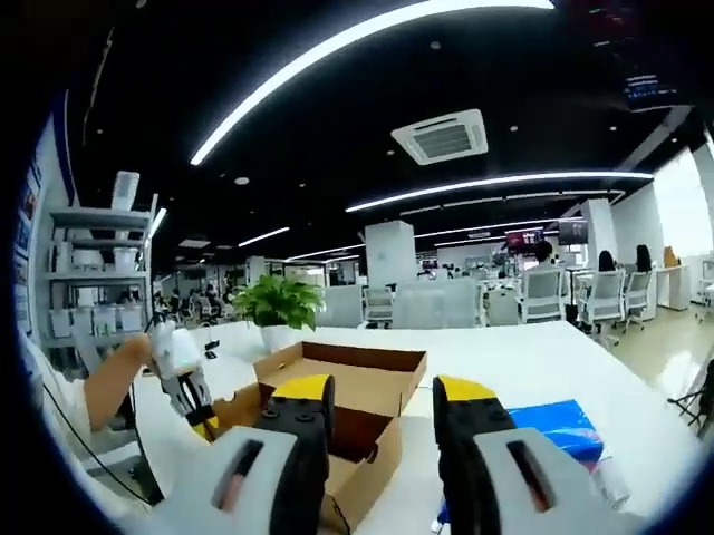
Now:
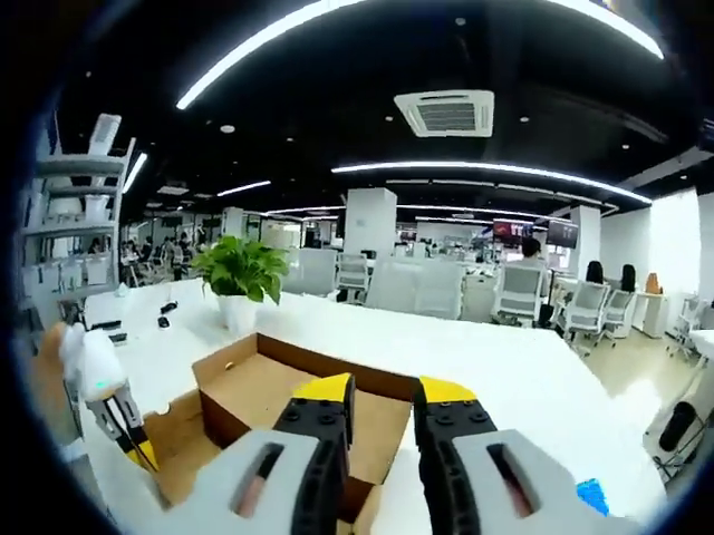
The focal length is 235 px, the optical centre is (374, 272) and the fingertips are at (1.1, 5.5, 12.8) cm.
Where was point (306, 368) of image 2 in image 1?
[350, 362]
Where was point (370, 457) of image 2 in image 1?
[390, 395]
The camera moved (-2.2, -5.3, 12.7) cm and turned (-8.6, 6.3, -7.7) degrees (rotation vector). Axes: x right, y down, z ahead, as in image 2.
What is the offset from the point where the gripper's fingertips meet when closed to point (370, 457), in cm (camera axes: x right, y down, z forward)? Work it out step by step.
Match in image 1: (390, 395)
Lens distortion: too large to triangulate
Depth by eye: about 19.1 cm
Right of the camera: about -0.4 cm
Down from the camera: about 19.6 cm
Offset = (right, down, depth) - fingertips = (-0.4, 19.6, 19.1) - (1.1, 5.5, 12.8) = (-1.5, 14.1, 6.3) cm
Is that point where the fingertips would close? no
